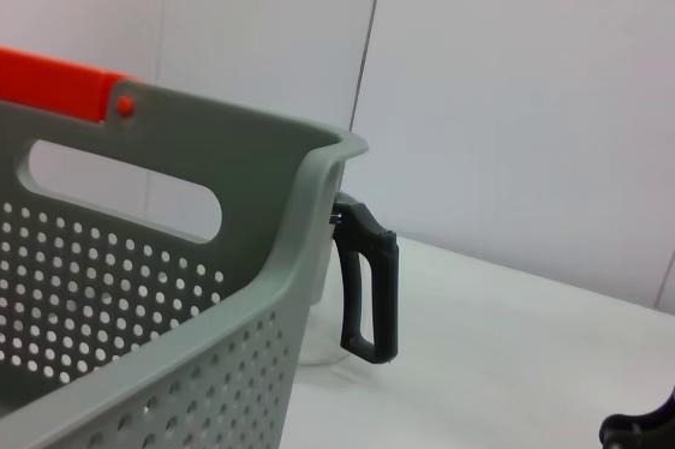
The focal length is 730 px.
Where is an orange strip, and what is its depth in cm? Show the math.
Pixel: (15, 73)
Endpoints: (8, 101), (19, 52)
Apparent size = √((19 - 8)² + (101 - 52)²) = 50 px
Actual size ≈ 2.4 cm
Depth = focal length · actual size / apparent size = 730 · 2.4 / 50 = 35.0 cm
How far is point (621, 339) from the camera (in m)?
0.676
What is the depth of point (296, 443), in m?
0.427
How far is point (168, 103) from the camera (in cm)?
32.1
